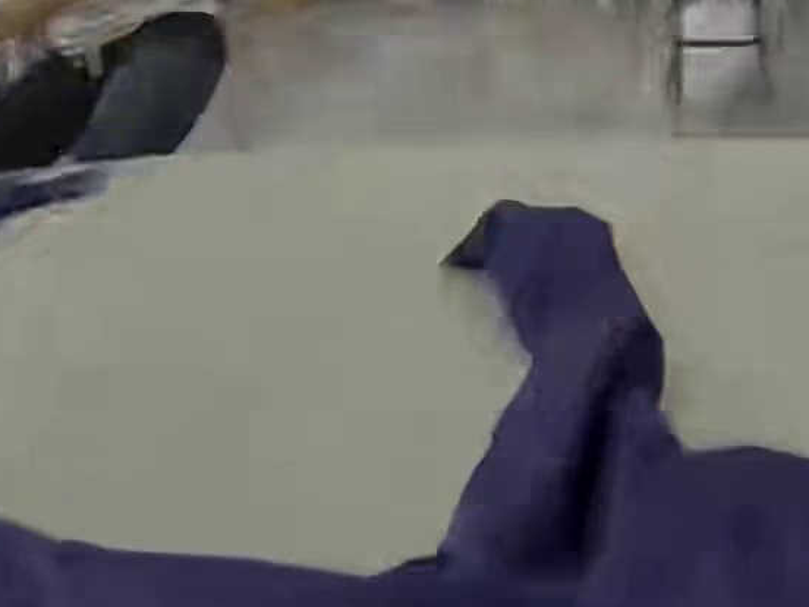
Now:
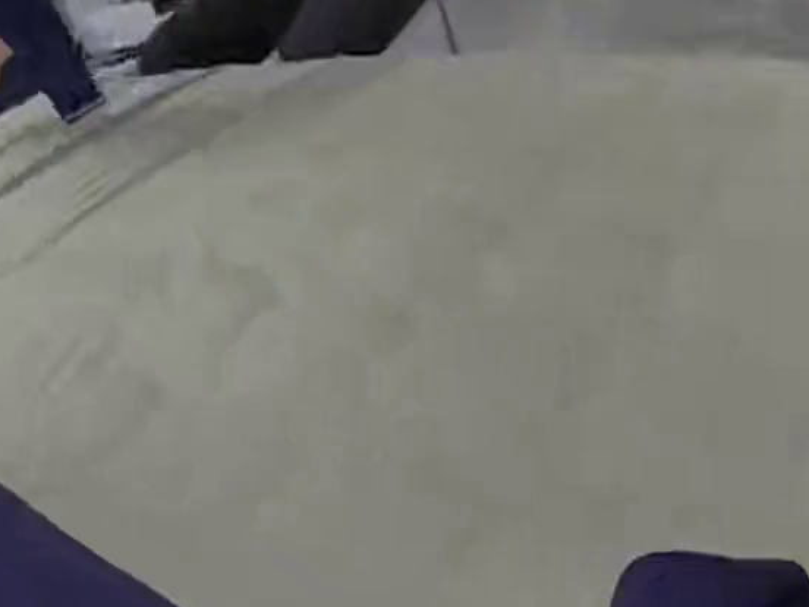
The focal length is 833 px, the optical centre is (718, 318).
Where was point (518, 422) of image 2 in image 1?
[374, 474]
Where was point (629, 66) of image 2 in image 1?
[428, 149]
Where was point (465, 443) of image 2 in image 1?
[323, 499]
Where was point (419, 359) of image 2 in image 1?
[260, 425]
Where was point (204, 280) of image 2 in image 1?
[19, 367]
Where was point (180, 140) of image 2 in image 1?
out of view
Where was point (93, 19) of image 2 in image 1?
out of view
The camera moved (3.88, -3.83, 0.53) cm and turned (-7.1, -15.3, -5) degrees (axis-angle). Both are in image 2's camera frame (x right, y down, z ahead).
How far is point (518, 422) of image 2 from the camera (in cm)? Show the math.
Match in image 1: (374, 474)
Lens distortion: too large to triangulate
Depth by eye: about 43.0 cm
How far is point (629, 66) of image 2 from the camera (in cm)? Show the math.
Match in image 1: (428, 149)
Lens distortion: too large to triangulate
Depth by eye: about 91.7 cm
